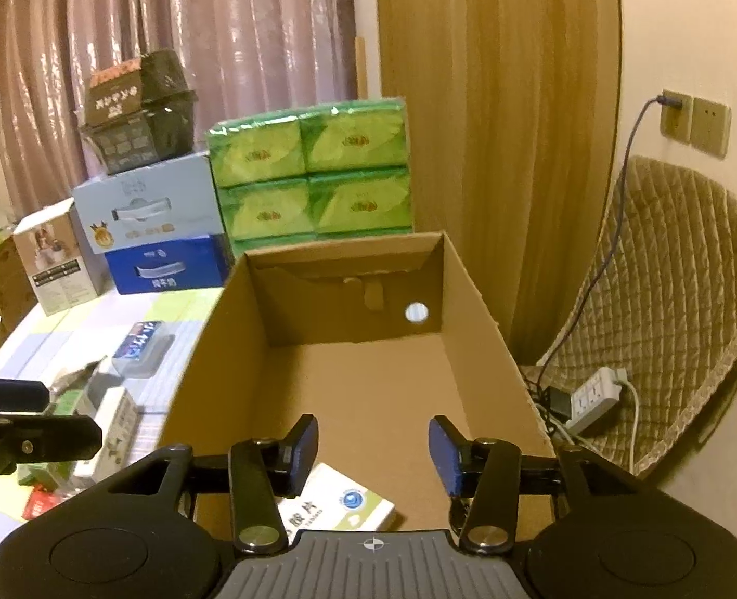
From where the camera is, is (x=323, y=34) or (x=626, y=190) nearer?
(x=626, y=190)

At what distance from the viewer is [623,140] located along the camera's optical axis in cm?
64.1

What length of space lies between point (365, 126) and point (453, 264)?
0.717 feet

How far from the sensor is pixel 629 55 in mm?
537

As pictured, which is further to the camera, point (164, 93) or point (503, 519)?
point (164, 93)

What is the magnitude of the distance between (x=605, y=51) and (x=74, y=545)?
0.92 metres

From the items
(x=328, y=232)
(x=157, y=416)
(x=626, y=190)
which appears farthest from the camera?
(x=626, y=190)

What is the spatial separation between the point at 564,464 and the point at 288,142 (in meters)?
0.48

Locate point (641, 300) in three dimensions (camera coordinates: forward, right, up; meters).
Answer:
(0.566, 0.480, 0.008)

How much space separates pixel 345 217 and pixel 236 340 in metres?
0.24

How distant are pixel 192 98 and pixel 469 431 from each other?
57.5 centimetres

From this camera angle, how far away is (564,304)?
892 millimetres

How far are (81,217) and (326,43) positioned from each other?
42.71 inches

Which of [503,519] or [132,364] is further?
[132,364]

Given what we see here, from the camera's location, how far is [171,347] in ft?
1.55

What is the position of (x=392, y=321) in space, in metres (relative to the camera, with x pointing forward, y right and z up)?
(0.439, 0.028, -0.024)

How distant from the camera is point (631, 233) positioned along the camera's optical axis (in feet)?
1.94

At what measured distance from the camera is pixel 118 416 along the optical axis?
33.2 cm

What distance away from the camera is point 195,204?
0.52 meters

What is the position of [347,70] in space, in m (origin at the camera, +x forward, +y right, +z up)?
(1.257, -0.077, 0.844)

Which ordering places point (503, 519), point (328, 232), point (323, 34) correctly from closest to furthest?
point (503, 519), point (328, 232), point (323, 34)

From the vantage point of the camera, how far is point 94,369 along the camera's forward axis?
38.0 centimetres

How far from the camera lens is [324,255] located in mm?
391
